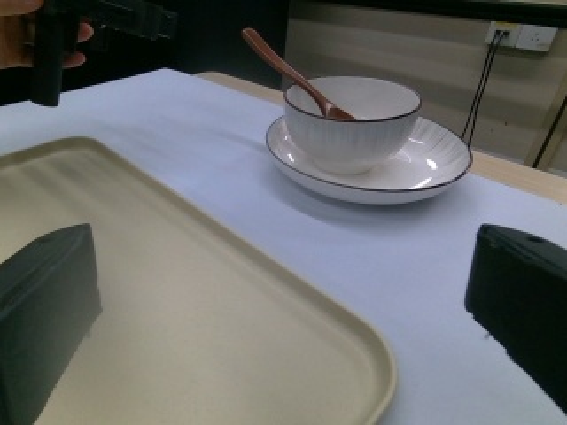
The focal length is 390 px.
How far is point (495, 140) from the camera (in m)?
1.338
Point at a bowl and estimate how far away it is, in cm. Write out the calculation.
Position in the image: (346, 146)
Edge pixels: (287, 124), (413, 124)
Size in pixels = 413 − 287 = 126 px
Real size ≈ 9.9 cm
Distance = focal length × real size ÷ size in pixels = 390 × 9.9 ÷ 126 = 30.6 cm
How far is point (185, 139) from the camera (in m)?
0.432
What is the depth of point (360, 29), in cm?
143.3
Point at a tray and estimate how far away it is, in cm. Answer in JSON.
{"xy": [224, 346], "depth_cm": 20.6}
